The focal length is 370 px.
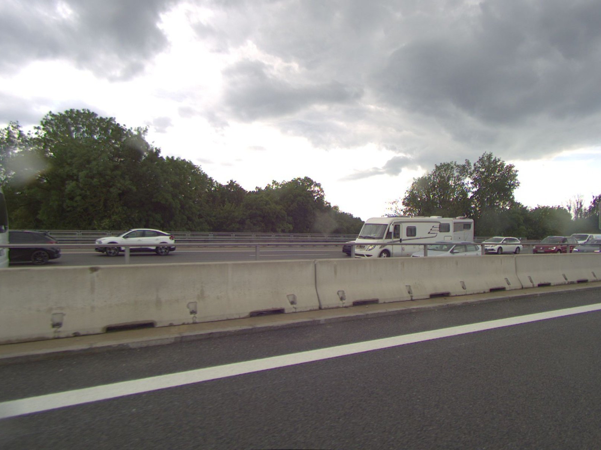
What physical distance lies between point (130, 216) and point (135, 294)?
45292 millimetres

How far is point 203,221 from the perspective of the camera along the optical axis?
5865cm

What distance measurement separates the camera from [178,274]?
5330 mm

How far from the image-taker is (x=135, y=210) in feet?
153

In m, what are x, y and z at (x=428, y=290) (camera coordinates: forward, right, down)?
(7.75, 2.67, 1.31)

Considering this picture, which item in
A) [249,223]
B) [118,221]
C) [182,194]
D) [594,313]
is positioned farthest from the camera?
[249,223]

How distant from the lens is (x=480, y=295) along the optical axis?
821cm

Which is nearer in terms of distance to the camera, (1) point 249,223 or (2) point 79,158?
(2) point 79,158

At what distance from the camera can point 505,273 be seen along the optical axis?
30.5 ft

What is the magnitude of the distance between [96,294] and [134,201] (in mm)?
49447

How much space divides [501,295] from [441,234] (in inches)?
601

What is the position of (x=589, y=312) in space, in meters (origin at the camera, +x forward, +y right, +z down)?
(6.75, 5.22, 1.53)

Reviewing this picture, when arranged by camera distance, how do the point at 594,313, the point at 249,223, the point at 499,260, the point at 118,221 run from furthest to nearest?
the point at 249,223
the point at 118,221
the point at 499,260
the point at 594,313

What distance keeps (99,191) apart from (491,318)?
156ft

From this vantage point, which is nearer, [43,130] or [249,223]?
[43,130]

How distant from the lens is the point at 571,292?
8.89 metres

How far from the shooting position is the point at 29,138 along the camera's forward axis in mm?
45624

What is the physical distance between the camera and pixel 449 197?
79.5 m

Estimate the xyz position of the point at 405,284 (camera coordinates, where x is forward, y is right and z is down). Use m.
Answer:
(7.56, 2.13, 1.18)

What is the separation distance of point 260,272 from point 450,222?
19944 mm

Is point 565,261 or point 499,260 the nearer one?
point 499,260

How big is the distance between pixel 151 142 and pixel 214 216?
16.9 m

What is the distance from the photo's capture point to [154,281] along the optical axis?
520 cm
